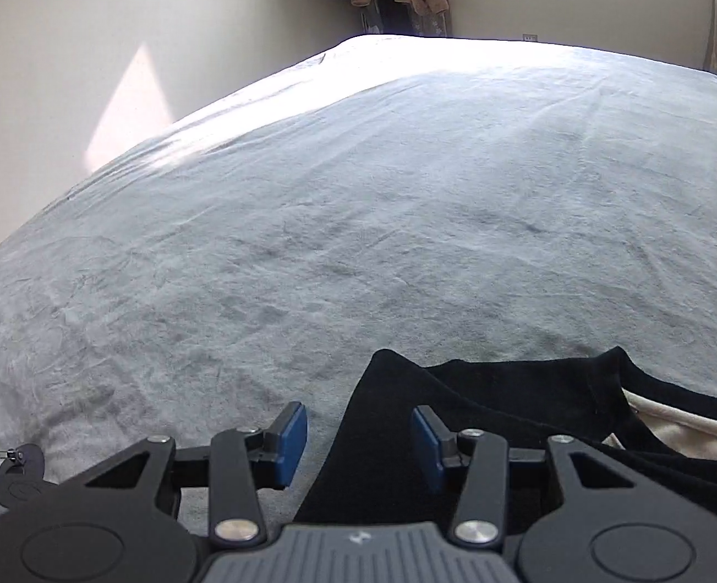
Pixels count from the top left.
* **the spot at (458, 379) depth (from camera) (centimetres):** 22.4
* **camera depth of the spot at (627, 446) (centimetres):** 16.5
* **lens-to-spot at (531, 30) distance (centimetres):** 175.9
